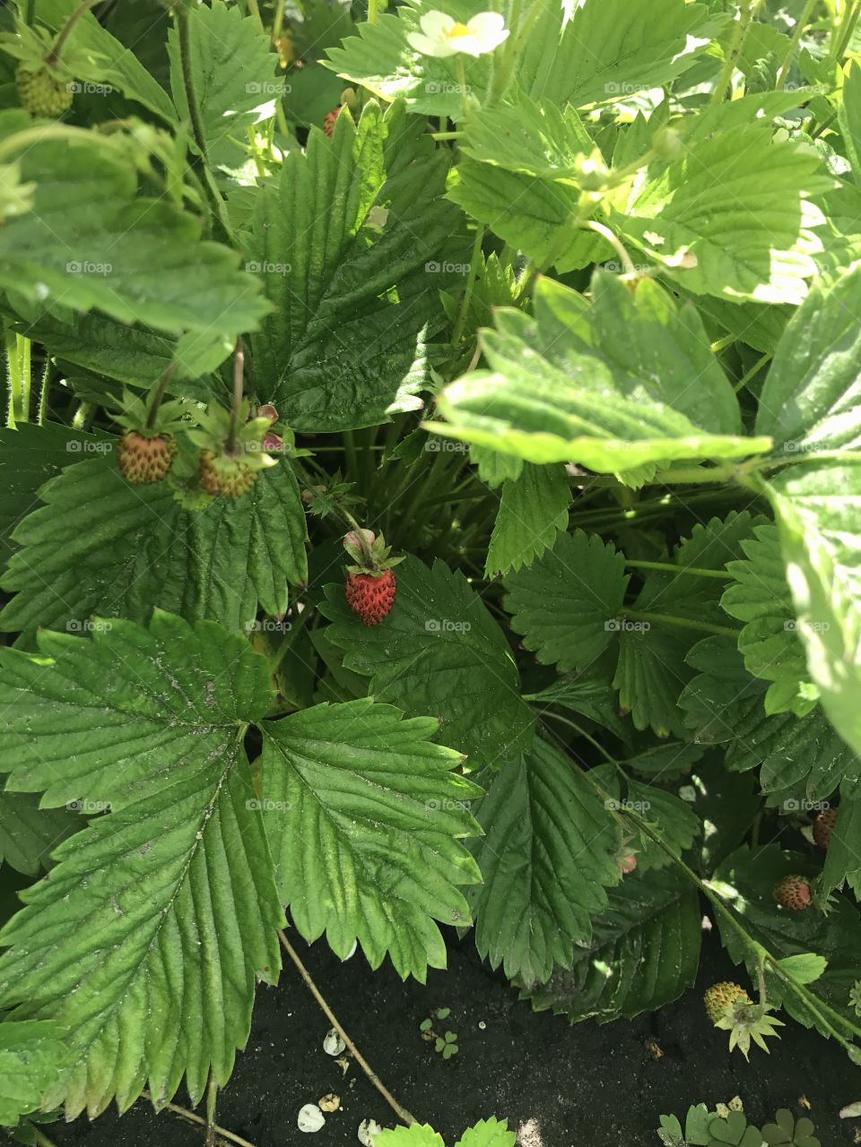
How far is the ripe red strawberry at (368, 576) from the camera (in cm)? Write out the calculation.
Opposite edges: (368, 529), (370, 626)
Physical span ≈ 2.2 cm
Span in the image = √((370 - 368)² + (626 - 529)²) = 97 px
Focal length ≈ 1000 px
Depth = focal length × physical span / span in the image = 1000 × 2.2 / 97 = 22.7 cm
